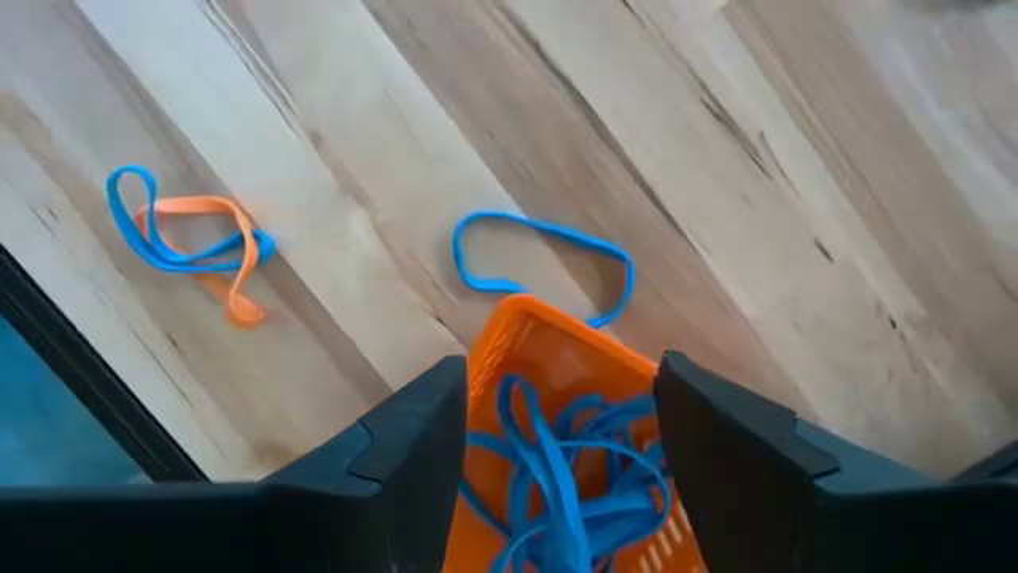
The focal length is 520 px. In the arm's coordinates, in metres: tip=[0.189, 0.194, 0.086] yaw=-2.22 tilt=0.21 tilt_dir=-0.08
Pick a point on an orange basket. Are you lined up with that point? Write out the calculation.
Orange basket: pixel (538, 344)
Where the gripper would land: (574, 288)
Error right in the picture ≈ -0.014 m
Error up in the picture ≈ -0.022 m
Picture right, in the arm's axes = (cos(yaw), sin(yaw)) = (cos(-2.22), sin(-2.22)) = (-0.605, -0.797)
Picture up, in the arm's axes = (-sin(yaw), cos(yaw)) = (0.797, -0.605)
Move = error right * picture right + error up * picture up = -0.014 * (-0.605, -0.797) + (-0.022) * (0.797, -0.605) = (-0.009, 0.024) m
Target = tip + move = (0.189, 0.194) + (-0.009, 0.024) = (0.180, 0.218) m
Distance to move = sqrt((-0.009)^2 + 0.024^2) = 0.026 m
Lined up (within 0.02 m)? 0.026 >= 0.02, so no
